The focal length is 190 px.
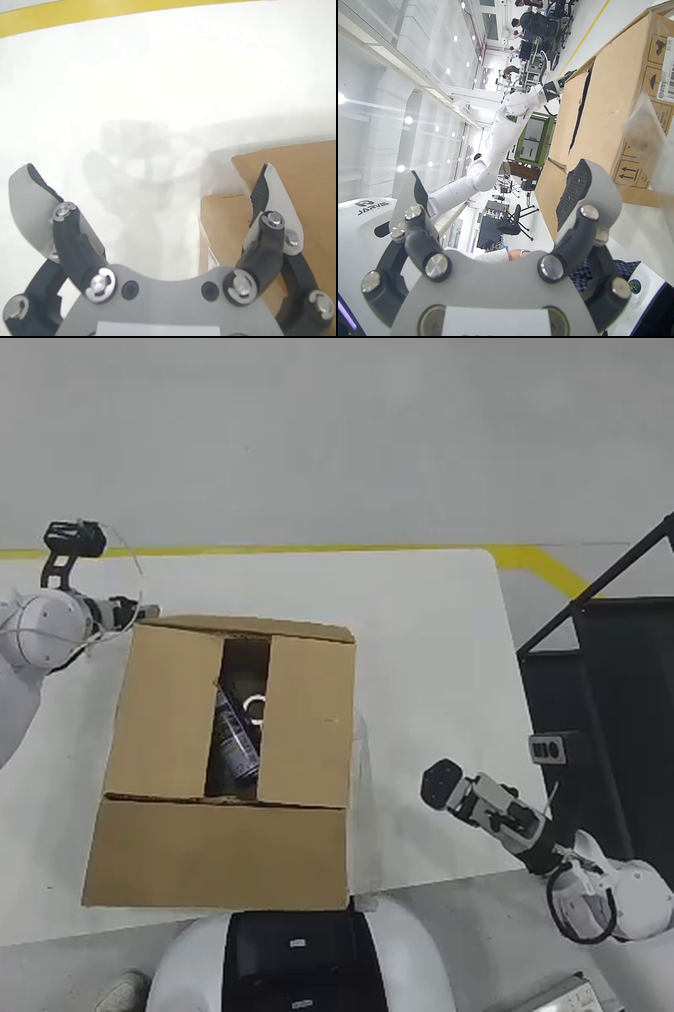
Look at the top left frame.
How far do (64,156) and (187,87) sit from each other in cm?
14.1

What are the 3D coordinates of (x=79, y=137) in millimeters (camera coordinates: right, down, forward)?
(-87, -30, 182)

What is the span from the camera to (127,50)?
0.17 meters

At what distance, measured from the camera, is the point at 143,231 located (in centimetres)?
21.2

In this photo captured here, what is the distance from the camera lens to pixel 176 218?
8.40 inches

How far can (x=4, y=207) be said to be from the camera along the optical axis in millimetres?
186

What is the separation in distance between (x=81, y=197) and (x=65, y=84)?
11.2 cm

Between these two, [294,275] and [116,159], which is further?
[116,159]

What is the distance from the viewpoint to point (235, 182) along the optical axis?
8.35 inches

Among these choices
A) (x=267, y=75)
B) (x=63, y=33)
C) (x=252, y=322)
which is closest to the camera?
(x=252, y=322)

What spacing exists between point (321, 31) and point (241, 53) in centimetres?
10.7

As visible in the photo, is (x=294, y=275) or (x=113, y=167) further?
(x=113, y=167)

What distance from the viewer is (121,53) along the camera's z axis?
0.17 m

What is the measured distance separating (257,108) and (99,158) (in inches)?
6.92

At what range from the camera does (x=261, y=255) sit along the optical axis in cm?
6.9

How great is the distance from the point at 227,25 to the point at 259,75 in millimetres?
61

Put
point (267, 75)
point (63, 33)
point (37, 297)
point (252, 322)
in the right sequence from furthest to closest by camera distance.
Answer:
point (267, 75) > point (63, 33) > point (37, 297) > point (252, 322)

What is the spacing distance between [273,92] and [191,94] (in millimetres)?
93

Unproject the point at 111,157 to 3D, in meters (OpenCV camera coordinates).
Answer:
(-0.057, -0.011, 0.190)

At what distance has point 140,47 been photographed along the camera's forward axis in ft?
0.57

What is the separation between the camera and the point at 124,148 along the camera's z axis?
0.19 m

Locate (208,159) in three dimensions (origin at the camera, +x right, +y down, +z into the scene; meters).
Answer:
(0.044, -0.009, 0.203)
